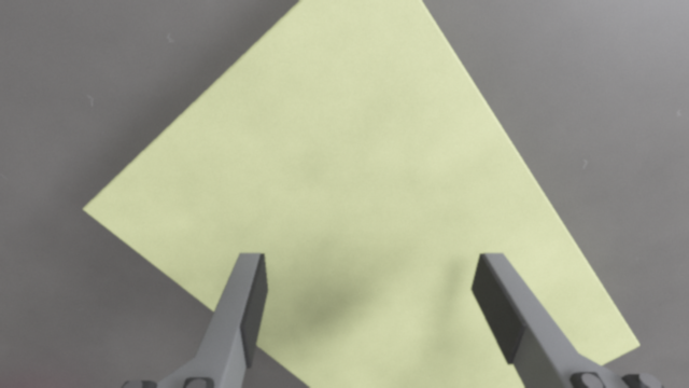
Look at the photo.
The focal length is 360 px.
**Question:** Give me the range from the camera to the box @ [357, 205]. Use millimeters.
**Answer:** Relative to the camera, the box @ [357, 205] sits at a depth of 158 millimeters.

**Question:** distance camera point [598, 134]
Use millimeters.
**Answer:** In camera coordinates, point [598, 134] has a depth of 180 millimeters.

**Question:** Find the distance between point [528, 279] and the camera. Use millimeters.
**Answer:** The distance between the lens and point [528, 279] is 178 millimeters.

**Question:** I want to know how far point [237, 217] is from the camera. Use millimeters.
**Answer:** The camera sees point [237, 217] at a depth of 158 millimeters.

**Question:** Where along the depth axis is point [315, 204], counting from the camera? Use millimeters.
**Answer:** The estimated depth of point [315, 204] from the camera is 157 millimeters.

